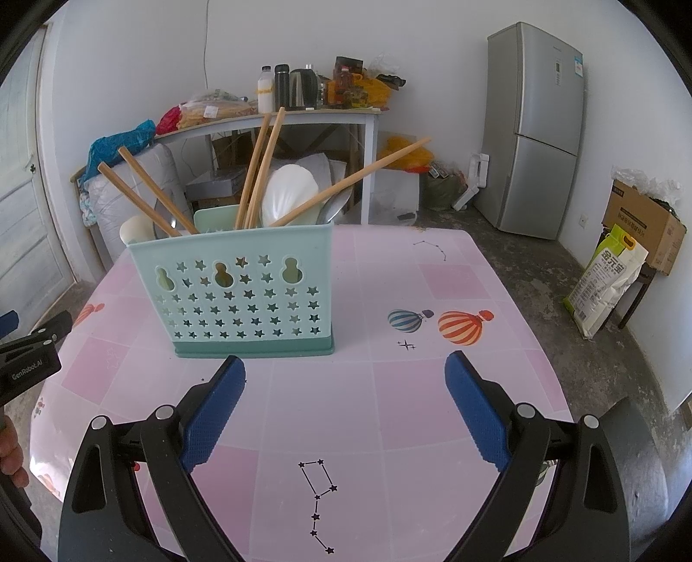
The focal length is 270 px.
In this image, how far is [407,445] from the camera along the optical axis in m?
0.19

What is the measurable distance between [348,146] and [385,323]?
72.64 inches

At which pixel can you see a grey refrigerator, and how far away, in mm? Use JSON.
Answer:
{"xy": [536, 130], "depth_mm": 1175}

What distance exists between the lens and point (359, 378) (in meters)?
0.25

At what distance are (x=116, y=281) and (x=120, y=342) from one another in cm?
18.6

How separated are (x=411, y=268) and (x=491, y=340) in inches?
6.86

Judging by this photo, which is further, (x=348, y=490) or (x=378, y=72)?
(x=378, y=72)

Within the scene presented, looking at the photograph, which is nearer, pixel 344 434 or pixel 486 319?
pixel 344 434

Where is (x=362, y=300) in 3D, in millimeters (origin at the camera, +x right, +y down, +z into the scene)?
(26, 19, 348)

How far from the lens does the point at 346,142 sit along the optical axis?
1782mm

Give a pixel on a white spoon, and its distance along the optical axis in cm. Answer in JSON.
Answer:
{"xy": [288, 194], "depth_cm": 21.2}

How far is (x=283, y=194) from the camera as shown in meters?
0.21

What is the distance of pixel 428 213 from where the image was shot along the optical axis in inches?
73.86

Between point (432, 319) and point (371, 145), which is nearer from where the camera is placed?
point (432, 319)

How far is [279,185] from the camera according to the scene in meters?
0.22

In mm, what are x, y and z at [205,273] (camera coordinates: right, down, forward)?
(-115, -11, 202)

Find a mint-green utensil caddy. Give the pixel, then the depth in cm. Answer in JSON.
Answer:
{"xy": [233, 291], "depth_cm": 21.7}

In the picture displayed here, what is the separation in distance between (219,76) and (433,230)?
8.410ft

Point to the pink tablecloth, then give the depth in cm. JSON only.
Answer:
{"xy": [389, 402], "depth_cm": 22.8}

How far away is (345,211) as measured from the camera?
160.4 centimetres

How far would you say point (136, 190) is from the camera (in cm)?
77.8
